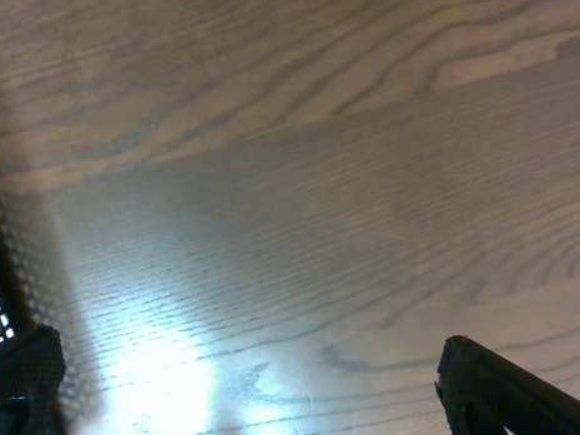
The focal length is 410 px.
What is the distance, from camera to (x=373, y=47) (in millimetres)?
306

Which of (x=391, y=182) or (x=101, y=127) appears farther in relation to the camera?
(x=391, y=182)

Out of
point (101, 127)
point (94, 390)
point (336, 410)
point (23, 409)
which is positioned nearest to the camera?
point (23, 409)

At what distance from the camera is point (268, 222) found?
12.45 inches

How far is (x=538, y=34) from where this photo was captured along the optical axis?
0.33 metres

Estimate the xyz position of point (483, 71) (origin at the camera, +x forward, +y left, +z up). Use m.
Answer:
(0.324, -0.146, 0.112)

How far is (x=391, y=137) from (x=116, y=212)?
21.8cm

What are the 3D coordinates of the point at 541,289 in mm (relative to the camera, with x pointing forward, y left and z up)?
(366, -212, -61)

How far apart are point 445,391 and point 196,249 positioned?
0.24m

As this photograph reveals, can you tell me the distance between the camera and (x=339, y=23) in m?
0.30

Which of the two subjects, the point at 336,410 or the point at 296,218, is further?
the point at 336,410

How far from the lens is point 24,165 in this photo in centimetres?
27.7

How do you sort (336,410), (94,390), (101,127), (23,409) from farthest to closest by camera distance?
1. (336,410)
2. (94,390)
3. (101,127)
4. (23,409)

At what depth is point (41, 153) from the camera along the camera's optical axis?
0.913ft

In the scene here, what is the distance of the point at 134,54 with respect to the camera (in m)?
0.28

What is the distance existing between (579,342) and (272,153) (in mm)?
317

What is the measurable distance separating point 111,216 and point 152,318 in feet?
0.29

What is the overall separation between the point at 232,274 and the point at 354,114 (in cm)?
15.6

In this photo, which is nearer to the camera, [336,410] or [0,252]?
[0,252]

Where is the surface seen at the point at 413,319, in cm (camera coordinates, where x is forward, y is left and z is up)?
(35.1, -10.2, -8.6)

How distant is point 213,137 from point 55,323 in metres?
0.19

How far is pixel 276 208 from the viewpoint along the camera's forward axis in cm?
31.5

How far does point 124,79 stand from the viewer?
0.28m
